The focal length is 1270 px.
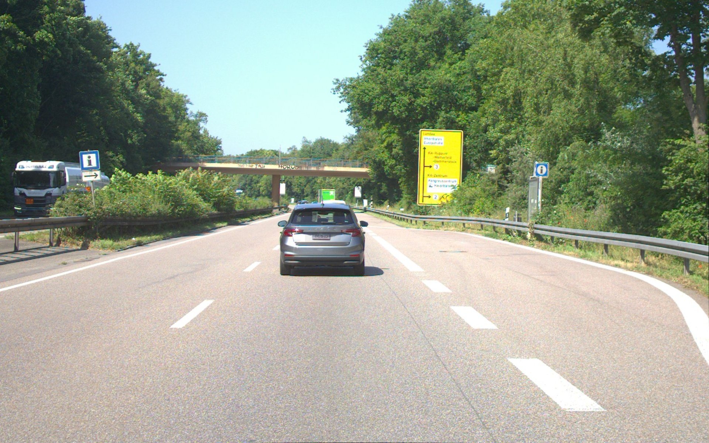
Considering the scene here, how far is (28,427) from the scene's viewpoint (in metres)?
8.41

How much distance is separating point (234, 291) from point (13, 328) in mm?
6223

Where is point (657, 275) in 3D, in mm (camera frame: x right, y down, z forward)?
(6224, 1196, 25829)

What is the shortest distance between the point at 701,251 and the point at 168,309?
12066 mm

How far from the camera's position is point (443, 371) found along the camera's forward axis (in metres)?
11.5

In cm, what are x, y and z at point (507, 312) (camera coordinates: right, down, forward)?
(212, 129, 1726)

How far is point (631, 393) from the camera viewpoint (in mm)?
10140

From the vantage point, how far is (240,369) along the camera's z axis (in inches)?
448

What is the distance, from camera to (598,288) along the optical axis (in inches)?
880

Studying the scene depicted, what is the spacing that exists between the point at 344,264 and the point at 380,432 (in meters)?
15.6

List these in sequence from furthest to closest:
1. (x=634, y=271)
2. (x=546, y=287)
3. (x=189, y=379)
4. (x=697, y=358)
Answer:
(x=634, y=271) → (x=546, y=287) → (x=697, y=358) → (x=189, y=379)

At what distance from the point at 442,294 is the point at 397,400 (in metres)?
10.9

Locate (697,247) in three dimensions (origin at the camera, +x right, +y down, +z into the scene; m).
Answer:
(6.85, 0.59, 25.08)

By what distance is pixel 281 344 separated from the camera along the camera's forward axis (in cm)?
1336

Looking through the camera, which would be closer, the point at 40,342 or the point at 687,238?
the point at 40,342

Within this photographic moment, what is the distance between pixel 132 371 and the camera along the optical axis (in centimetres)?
1128

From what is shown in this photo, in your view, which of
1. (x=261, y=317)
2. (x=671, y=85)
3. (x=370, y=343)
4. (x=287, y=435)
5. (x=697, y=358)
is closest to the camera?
(x=287, y=435)

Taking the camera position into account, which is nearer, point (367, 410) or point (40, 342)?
point (367, 410)

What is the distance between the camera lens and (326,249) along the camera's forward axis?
2377 centimetres

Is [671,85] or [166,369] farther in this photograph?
[671,85]

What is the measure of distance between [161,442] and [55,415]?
132cm

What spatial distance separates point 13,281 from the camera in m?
22.6

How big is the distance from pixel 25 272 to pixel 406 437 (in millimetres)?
18745
